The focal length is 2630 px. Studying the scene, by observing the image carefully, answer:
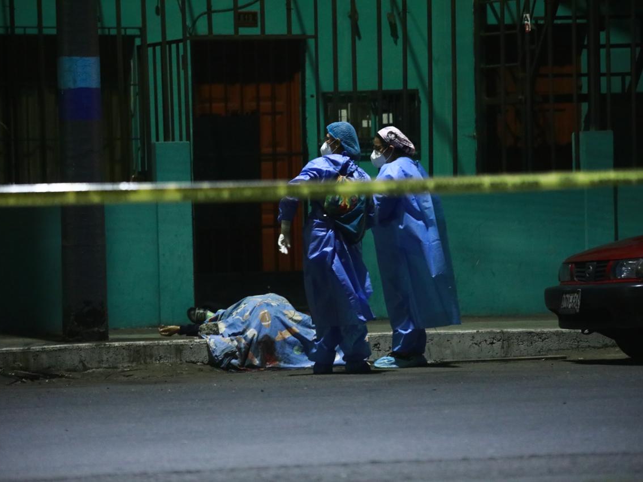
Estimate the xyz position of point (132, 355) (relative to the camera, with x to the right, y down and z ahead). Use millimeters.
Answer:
(-1327, 807, 18476)

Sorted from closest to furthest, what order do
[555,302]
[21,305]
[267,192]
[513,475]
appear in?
[513,475] → [267,192] → [555,302] → [21,305]

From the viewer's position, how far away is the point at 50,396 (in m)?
14.4

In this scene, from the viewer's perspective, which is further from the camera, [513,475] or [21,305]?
[21,305]

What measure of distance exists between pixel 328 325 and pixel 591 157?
19.8 ft

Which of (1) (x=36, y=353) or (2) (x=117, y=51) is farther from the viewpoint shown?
(2) (x=117, y=51)

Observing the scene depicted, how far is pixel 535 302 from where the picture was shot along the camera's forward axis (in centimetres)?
2246

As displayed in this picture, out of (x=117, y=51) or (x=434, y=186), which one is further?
(x=117, y=51)

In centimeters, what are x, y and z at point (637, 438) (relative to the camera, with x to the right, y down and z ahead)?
(129, 81, 1076)

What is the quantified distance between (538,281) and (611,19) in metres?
3.92

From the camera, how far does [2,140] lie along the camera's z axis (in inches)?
873

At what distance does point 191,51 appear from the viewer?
76.9ft

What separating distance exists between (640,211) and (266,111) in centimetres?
359

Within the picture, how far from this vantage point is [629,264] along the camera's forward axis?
16.5 m

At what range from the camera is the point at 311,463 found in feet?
32.6

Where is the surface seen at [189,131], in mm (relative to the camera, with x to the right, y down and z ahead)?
(-1068, -881, 21209)

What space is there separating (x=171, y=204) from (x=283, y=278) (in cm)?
231

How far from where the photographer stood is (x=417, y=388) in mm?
14138

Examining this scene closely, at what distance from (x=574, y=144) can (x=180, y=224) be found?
352 cm

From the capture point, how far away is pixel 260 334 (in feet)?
58.9

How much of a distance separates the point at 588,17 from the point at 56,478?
1342 cm

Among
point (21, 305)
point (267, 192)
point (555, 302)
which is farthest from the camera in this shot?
point (21, 305)

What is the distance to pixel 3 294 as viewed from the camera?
69.0 feet
